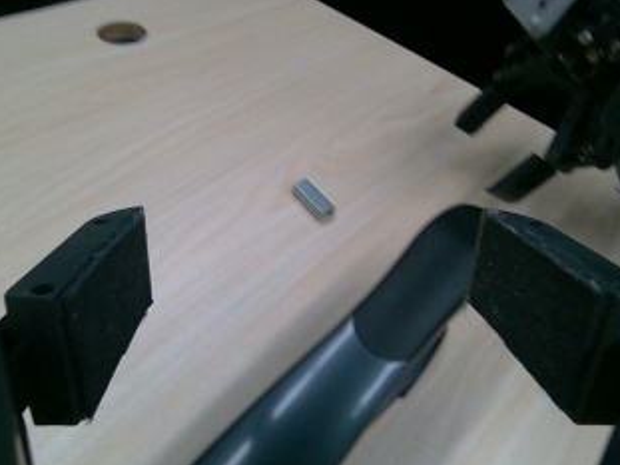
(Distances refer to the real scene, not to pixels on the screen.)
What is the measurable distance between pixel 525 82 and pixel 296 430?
299 mm

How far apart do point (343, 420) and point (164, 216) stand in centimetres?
19.8

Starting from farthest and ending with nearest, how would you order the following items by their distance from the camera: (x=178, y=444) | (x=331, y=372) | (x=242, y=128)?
1. (x=242, y=128)
2. (x=178, y=444)
3. (x=331, y=372)

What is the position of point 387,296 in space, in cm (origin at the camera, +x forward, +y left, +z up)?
(17.1, -3.0, -2.5)

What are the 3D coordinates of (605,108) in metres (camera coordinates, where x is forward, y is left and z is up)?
(0.267, -0.175, 0.073)

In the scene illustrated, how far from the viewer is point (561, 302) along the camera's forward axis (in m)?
0.079

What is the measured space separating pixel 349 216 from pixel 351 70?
0.689 feet

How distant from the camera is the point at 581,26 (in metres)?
0.256

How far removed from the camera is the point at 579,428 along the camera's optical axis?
25.3cm

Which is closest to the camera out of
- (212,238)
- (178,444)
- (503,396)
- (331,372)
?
(331,372)

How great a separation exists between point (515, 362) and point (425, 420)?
0.245 ft

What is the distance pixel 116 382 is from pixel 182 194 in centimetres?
13.9

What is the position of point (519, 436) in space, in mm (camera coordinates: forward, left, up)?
(243, -114, -112)

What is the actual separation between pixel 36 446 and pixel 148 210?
0.155 metres

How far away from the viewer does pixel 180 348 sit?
23.8cm

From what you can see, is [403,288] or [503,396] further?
[503,396]

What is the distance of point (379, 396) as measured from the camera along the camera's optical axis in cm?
15.5

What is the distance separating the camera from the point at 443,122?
16.87 inches

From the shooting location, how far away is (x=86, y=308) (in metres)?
0.072

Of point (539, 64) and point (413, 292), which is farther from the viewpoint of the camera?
point (539, 64)

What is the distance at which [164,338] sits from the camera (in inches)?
9.47

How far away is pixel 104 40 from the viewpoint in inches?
16.56

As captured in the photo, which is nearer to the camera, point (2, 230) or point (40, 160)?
point (2, 230)
